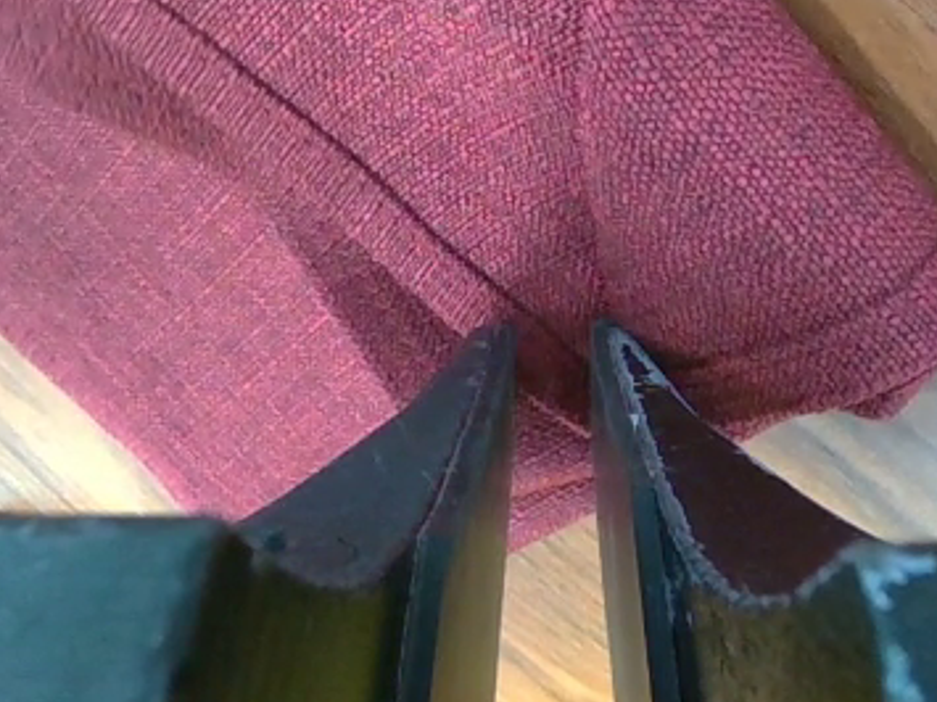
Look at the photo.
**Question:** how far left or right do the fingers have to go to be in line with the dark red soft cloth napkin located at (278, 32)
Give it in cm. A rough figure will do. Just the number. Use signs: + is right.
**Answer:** -4

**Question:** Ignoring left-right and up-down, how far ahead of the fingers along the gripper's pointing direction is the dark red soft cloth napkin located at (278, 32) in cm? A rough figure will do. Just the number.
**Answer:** 2

